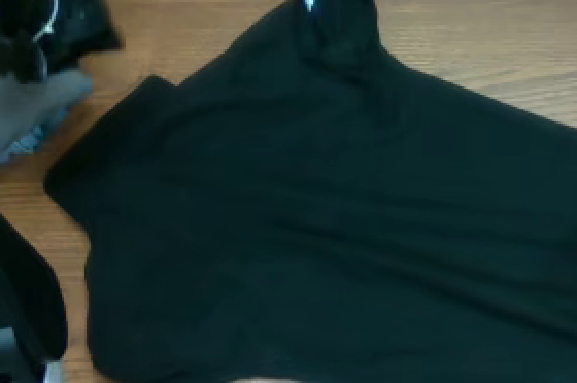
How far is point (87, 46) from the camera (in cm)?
75.9
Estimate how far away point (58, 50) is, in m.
0.745
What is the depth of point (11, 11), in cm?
67.8
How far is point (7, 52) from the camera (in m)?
0.749
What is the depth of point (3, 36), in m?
0.705
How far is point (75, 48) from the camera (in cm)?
74.8
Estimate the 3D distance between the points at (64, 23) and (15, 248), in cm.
28.7
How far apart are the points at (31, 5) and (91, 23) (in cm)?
5.4
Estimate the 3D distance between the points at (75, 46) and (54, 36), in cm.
1.8
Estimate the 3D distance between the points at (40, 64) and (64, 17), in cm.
4.6
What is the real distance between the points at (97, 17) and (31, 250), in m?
0.266
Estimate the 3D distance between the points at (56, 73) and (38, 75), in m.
0.030
